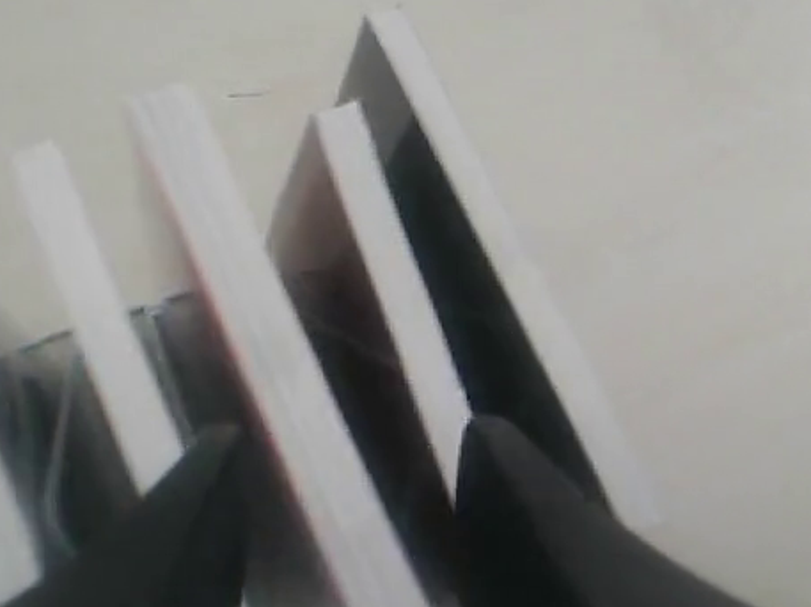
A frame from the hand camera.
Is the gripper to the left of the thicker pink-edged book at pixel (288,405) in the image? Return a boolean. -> False
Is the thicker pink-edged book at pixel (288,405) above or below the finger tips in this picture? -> Above.
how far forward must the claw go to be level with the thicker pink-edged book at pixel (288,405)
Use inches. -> 2.8 in.
